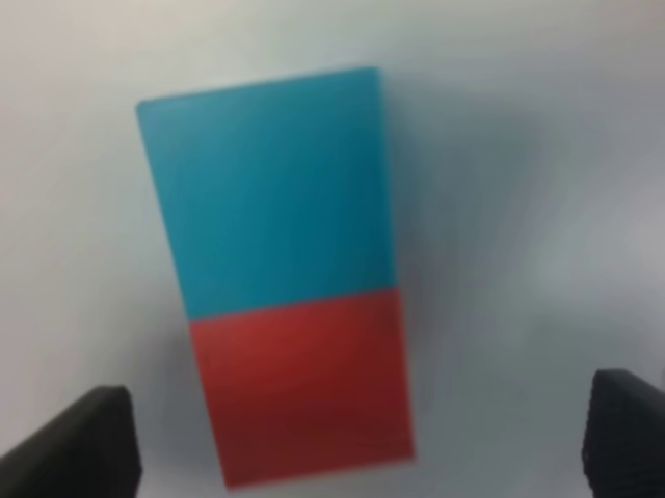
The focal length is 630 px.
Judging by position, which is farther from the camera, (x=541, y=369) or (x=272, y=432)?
(x=541, y=369)

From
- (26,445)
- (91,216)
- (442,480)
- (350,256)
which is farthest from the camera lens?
(442,480)

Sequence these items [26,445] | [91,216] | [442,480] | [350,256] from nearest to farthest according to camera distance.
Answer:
[26,445] < [350,256] < [91,216] < [442,480]

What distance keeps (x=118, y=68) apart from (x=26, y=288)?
5.8cm

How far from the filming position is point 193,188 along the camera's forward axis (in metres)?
0.112

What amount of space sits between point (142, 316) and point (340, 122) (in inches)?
3.13

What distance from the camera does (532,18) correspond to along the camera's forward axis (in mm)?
146

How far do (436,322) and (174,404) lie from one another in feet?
0.241

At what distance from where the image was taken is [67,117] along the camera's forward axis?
0.467ft

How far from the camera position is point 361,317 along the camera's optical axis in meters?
0.123

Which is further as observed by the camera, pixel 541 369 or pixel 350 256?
pixel 541 369

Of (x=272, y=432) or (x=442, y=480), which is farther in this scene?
(x=442, y=480)

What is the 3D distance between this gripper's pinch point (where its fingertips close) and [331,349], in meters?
0.011

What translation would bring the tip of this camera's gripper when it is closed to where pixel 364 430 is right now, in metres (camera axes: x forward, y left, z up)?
(0.010, -0.004, -0.007)

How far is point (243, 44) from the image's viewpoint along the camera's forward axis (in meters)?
0.141

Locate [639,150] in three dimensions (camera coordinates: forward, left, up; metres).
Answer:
(0.161, -0.077, 0.025)

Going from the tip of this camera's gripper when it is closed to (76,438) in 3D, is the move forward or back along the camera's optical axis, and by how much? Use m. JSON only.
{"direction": "back", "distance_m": 0.024}

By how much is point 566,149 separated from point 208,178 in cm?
9.4

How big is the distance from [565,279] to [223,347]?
0.098 meters

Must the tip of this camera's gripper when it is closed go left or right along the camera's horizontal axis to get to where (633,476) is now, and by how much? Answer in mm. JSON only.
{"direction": "right", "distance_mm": 45}

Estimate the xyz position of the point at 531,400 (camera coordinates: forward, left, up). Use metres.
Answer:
(0.184, -0.057, -0.044)

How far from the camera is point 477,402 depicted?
18.1cm

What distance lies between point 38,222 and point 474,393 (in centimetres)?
12.2

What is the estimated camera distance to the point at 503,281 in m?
0.170

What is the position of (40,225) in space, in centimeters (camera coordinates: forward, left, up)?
(15.0, 6.9, 0.6)

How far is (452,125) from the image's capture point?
0.154 meters

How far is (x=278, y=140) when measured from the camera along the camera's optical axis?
0.112 meters
